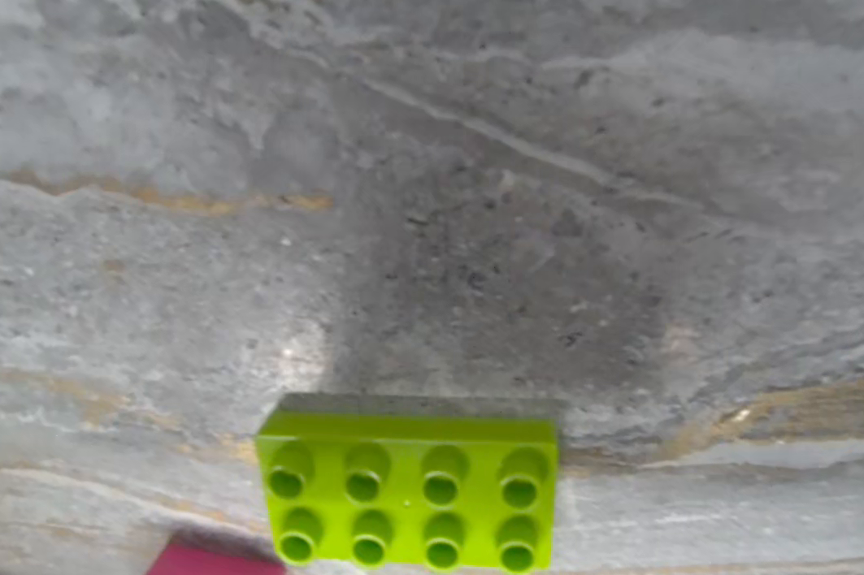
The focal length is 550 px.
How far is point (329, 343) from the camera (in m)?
0.116
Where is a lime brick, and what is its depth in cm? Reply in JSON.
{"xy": [384, 489], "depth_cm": 11.2}
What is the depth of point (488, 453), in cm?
11.3
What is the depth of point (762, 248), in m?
0.103
